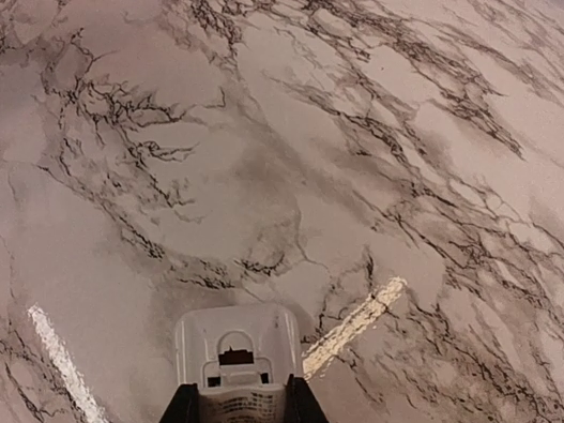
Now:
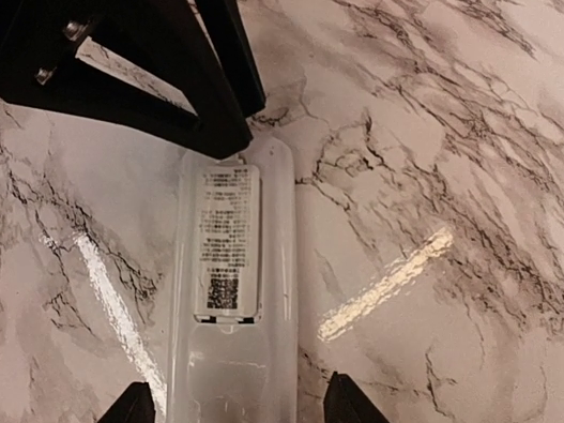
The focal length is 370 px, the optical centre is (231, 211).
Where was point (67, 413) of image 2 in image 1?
out of view
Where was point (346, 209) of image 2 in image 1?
[352, 366]
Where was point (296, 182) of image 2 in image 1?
[301, 343]
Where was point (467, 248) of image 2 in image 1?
[468, 385]
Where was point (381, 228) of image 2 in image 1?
[388, 381]
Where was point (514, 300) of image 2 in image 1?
[511, 422]
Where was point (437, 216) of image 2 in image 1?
[440, 359]
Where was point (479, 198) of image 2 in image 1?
[480, 331]
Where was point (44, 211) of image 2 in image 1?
[16, 366]
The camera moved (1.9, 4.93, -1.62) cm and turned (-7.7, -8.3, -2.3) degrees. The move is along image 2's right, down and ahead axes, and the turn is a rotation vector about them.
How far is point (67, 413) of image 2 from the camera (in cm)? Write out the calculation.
Match in image 1: out of view, so can't triangulate
Depth by eye ≈ 14.3 cm
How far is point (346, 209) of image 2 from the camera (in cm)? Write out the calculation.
Match in image 1: (352, 366)
Lens distortion: too large to triangulate
Depth by eye ≈ 15.5 cm
